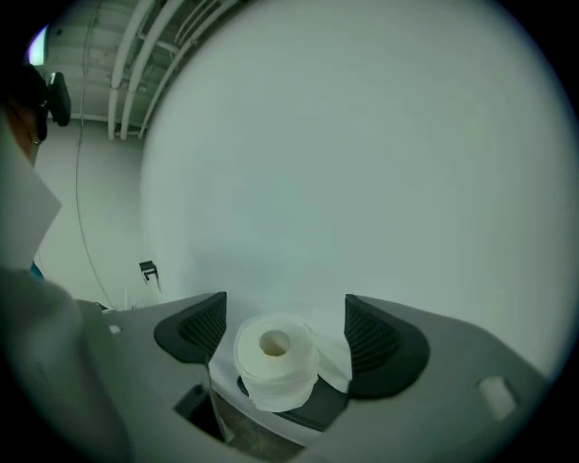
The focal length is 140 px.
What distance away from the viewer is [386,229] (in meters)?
0.12

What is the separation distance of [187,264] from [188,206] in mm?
142

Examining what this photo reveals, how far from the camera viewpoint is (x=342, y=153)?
135mm

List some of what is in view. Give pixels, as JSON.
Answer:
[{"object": "loose sheet", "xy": [333, 362]}, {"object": "toilet paper roll", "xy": [274, 357]}]

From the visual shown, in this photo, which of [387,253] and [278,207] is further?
[278,207]

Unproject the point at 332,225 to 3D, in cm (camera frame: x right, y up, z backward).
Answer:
(5.1, 0.4, -15.1)

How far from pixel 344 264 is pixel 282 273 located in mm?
87

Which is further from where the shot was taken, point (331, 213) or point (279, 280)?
point (279, 280)

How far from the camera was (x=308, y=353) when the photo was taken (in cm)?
18.1

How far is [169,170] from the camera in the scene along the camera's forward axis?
0.31 metres

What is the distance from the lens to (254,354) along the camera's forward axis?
0.789ft

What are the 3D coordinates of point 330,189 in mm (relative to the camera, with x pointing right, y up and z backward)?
(49, 45, -147)

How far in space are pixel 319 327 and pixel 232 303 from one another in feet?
0.62

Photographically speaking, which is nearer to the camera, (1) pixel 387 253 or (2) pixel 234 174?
(1) pixel 387 253

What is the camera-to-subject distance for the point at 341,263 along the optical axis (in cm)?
14.9

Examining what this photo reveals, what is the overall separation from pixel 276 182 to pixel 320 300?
6.68 inches

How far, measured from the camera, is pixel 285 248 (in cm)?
18.4

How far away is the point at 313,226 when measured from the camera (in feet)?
0.53
